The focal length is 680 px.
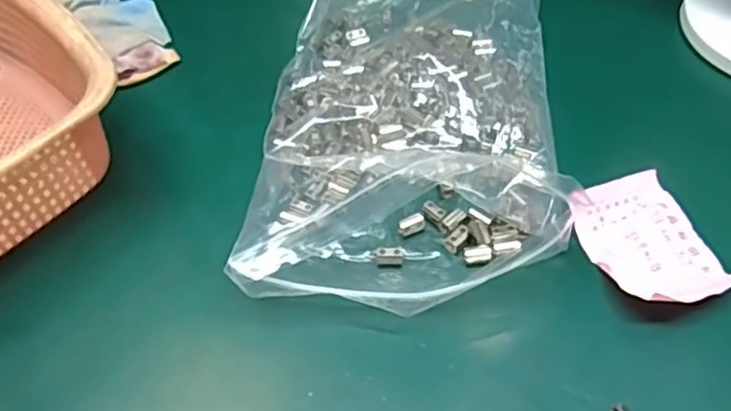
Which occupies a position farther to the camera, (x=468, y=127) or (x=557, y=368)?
(x=468, y=127)

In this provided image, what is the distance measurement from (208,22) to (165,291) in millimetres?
241

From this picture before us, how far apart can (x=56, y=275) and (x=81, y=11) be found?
0.731 feet

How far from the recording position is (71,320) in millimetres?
363

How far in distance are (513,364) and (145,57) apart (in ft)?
1.089

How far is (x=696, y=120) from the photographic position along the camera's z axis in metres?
0.442

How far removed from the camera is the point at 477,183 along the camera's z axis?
1.292 feet

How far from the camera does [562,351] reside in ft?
1.111

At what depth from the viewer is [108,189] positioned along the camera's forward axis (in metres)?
0.418

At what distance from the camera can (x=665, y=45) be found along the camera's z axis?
478mm

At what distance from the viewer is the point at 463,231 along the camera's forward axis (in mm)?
380

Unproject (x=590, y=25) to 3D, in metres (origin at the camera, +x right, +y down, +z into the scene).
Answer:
(0.168, -0.134, 0.497)

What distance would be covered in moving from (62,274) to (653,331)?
1.036 feet

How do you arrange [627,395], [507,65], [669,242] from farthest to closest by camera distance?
[507,65]
[669,242]
[627,395]

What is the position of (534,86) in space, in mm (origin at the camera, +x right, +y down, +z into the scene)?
(112, -79, 444)

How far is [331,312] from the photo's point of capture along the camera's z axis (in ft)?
1.185

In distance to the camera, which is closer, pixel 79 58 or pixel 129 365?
pixel 129 365

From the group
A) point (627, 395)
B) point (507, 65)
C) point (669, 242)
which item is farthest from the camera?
point (507, 65)

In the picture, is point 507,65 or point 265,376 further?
point 507,65

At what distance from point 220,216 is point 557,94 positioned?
0.801ft

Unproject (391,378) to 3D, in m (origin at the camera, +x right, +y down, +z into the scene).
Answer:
(0.013, 0.085, 0.337)

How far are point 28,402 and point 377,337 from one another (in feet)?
0.560

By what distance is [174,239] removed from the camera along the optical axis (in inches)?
15.56
